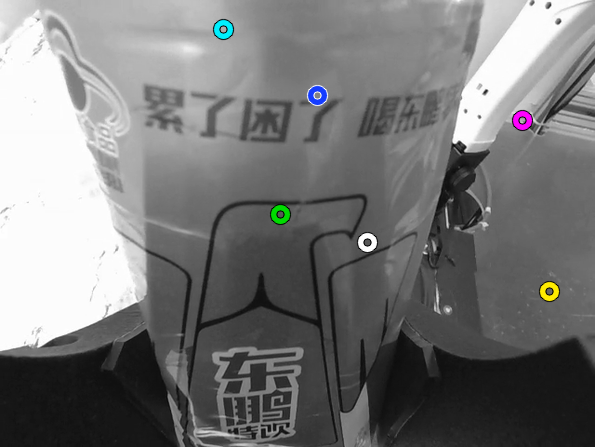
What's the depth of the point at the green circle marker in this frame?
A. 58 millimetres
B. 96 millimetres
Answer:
A. 58 millimetres
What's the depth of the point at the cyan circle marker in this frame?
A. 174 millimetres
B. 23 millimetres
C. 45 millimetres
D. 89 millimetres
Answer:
C. 45 millimetres
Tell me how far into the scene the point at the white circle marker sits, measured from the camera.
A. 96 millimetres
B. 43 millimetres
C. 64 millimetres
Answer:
C. 64 millimetres
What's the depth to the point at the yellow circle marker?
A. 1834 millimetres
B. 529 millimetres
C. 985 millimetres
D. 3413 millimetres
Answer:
B. 529 millimetres
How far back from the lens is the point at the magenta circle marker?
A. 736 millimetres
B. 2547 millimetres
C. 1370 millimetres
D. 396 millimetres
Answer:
A. 736 millimetres
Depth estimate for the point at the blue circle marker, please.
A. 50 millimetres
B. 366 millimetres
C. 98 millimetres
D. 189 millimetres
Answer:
A. 50 millimetres
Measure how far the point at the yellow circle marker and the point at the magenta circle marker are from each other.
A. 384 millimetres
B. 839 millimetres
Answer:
A. 384 millimetres
